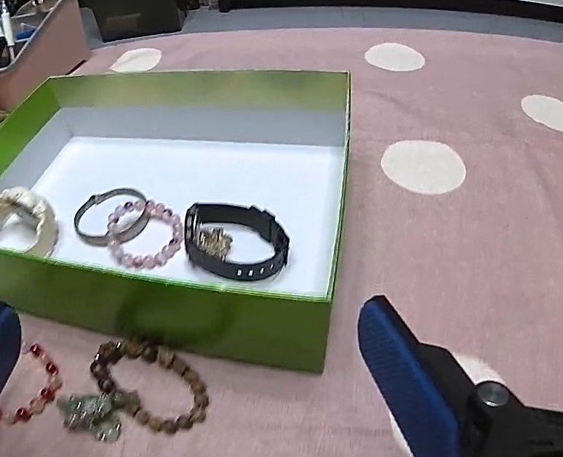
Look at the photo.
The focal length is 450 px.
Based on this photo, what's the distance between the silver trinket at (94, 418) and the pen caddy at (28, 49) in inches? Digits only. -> 17.0
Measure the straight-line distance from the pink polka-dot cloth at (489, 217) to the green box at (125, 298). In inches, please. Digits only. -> 10.2
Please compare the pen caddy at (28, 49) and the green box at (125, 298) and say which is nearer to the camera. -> green box
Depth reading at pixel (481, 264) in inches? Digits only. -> 11.2
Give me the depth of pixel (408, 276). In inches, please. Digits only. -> 11.2
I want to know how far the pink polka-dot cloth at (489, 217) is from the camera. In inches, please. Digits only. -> 12.3
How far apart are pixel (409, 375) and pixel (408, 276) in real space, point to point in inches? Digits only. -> 7.8
